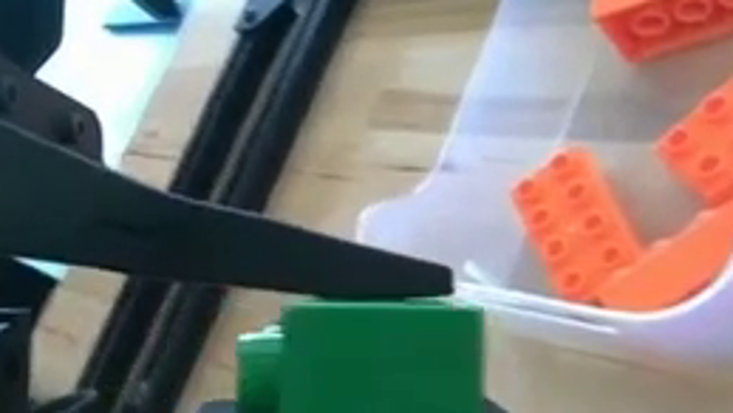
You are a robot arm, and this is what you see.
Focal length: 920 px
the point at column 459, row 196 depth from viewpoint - 15.4in
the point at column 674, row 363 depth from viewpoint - 13.3in
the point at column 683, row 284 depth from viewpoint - 12.4in
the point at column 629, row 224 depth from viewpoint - 14.8in
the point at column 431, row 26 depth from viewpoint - 20.5in
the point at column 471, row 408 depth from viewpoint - 3.3in
